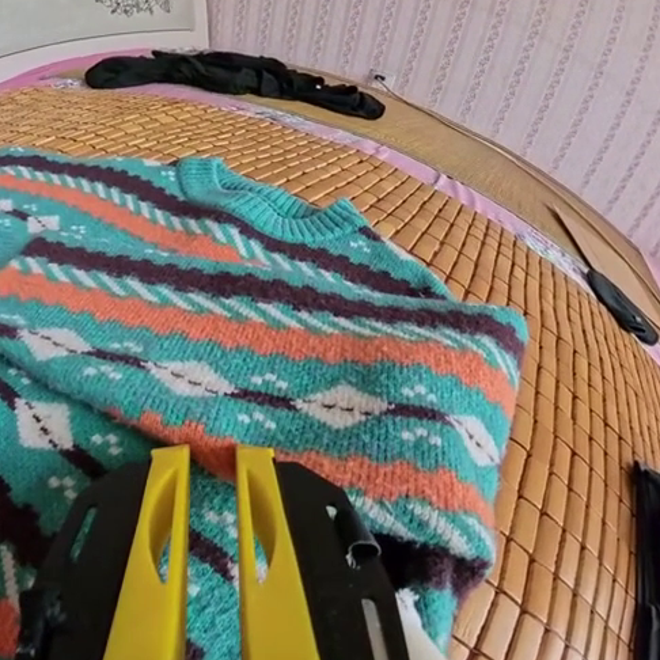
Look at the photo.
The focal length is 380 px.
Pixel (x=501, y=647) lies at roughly 15.1 centimeters from the camera.
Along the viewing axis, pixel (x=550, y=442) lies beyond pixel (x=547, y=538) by 6.3 centimeters.
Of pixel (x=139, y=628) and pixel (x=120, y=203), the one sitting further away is pixel (x=120, y=203).
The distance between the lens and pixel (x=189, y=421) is 16.2 centimeters.
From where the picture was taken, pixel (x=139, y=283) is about 23.7 centimeters away.
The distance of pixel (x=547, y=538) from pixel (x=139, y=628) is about 26.0 centimeters.
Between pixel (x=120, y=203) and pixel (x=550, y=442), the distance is 42.3 centimeters.
